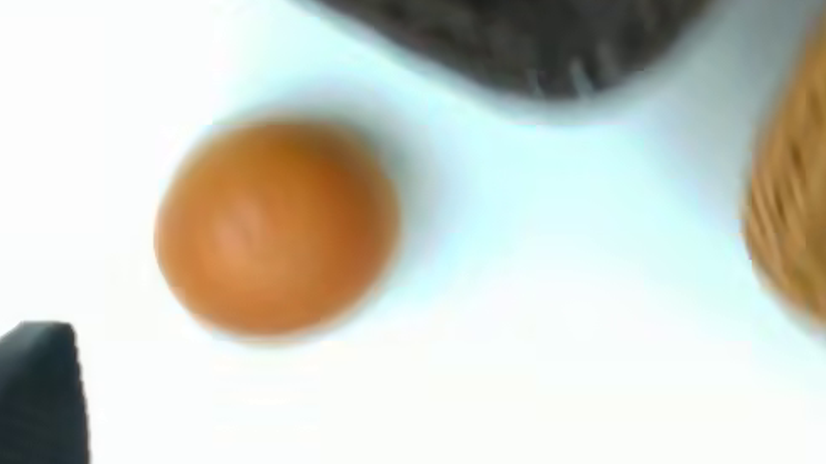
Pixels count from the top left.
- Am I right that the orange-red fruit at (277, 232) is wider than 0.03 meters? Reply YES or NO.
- YES
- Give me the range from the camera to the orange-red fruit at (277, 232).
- 25.9 centimeters
